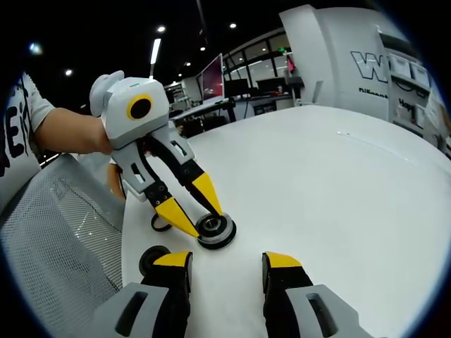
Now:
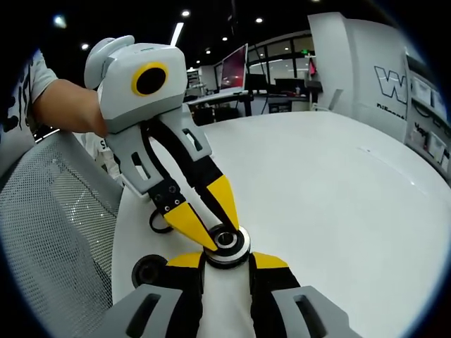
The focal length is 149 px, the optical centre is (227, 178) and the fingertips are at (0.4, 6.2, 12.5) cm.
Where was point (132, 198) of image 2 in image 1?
[135, 204]
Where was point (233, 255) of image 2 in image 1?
[218, 236]
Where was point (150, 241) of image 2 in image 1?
[153, 238]
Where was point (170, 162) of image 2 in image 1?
[163, 168]
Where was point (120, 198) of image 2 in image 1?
[124, 206]
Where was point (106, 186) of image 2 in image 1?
[109, 199]
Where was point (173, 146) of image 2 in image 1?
[164, 155]
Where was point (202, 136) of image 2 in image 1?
[186, 145]
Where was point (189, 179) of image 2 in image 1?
[180, 179]
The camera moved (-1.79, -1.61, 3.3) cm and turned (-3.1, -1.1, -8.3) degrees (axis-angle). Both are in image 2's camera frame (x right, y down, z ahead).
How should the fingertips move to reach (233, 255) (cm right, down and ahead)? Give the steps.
Same point in image 1: (218, 236)
Lens distortion: too large to triangulate
Estimated depth ≈ 11.1 cm
Right of the camera ≈ 0.5 cm
Down from the camera ≈ 6.3 cm
From the fingertips = (right, down, depth) - fingertips = (0.5, 6.3, 11.1) - (0.4, 6.2, 12.5) = (0.1, 0.1, -1.4) cm
If I closed now, would that point be between the fingertips? yes
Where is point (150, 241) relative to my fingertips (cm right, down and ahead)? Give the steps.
Same point in image 1: (153, 238)
Lens distortion: too large to triangulate
Estimated depth ≈ 14.5 cm
Right of the camera ≈ -8.9 cm
Down from the camera ≈ 7.3 cm
From the fingertips = (right, down, depth) - fingertips = (-8.9, 7.3, 14.5) - (0.4, 6.2, 12.5) = (-9.3, 1.1, 2.0) cm
If I closed now, would that point be between the fingertips? no
